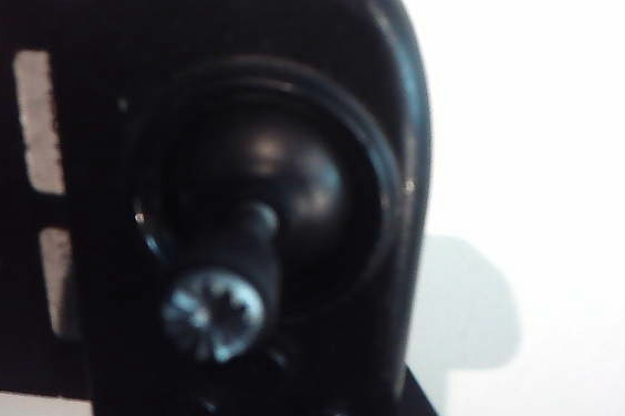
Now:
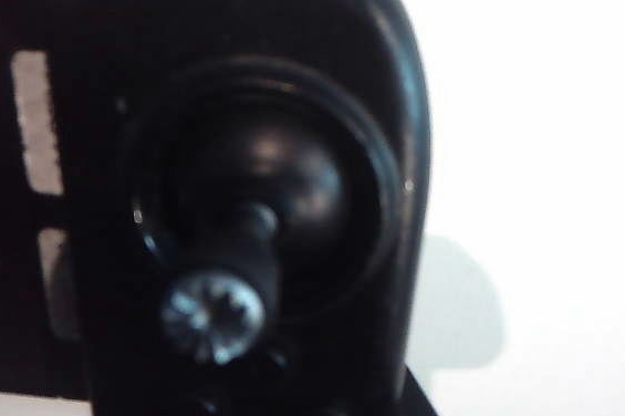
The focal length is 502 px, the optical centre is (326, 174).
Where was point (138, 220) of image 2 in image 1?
[140, 221]
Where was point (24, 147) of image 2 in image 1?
[26, 147]
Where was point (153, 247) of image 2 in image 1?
[154, 246]
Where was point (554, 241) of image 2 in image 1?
[568, 239]
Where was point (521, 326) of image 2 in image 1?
[534, 326]
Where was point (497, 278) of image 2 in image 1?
[509, 276]
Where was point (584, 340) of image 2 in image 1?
[599, 339]
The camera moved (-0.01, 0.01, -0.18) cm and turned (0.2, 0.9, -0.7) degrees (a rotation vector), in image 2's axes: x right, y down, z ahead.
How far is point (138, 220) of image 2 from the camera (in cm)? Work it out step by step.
Match in image 1: (140, 221)
Lens distortion: small
Corrected for the turn = (140, 221) rotated by (-0.2, -0.9, 0.7) degrees = (130, 221)
Disparity in x = 130 − 138 = -8 px, too small to triangulate
Estimated depth ≈ 6.4 cm
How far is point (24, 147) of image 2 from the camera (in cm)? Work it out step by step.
Match in image 1: (26, 147)
Lens distortion: small
Corrected for the turn = (26, 147) rotated by (-0.2, -0.9, 0.7) degrees = (16, 145)
Disparity in x = 16 − 24 = -8 px, too small to triangulate
Estimated depth ≈ 7.5 cm
